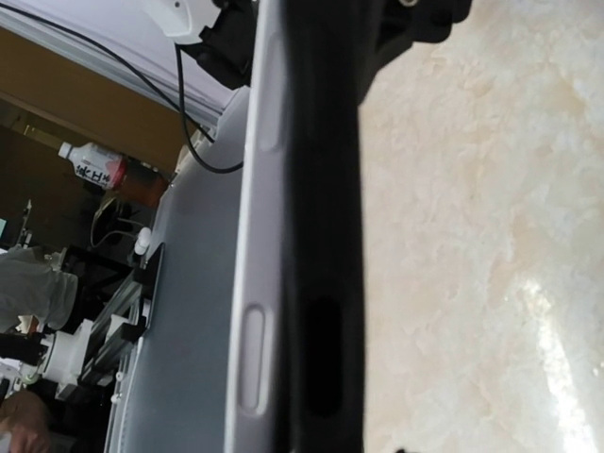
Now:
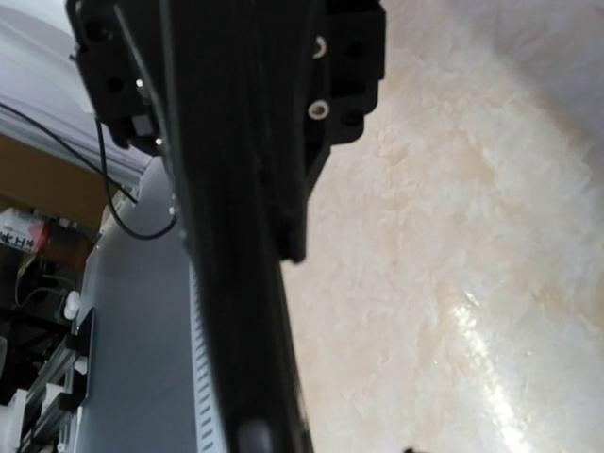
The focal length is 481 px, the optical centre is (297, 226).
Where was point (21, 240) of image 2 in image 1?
[98, 174]
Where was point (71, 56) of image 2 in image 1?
out of view
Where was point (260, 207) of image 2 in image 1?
moved
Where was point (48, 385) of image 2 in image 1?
[113, 316]
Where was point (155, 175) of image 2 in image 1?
[233, 115]
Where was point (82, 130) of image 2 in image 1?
[163, 67]
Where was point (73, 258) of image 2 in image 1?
[147, 195]
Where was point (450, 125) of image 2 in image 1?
[540, 57]
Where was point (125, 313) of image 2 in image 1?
[194, 248]
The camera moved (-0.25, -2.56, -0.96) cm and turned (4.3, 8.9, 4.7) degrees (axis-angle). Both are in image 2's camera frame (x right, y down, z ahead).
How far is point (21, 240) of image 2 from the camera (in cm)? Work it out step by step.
Same point in image 1: (98, 174)
Lens distortion: too large to triangulate
Depth ≈ 86.6 cm
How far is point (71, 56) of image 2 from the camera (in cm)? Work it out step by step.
Same point in image 1: out of view, so can't triangulate
Depth ≈ 38.0 cm
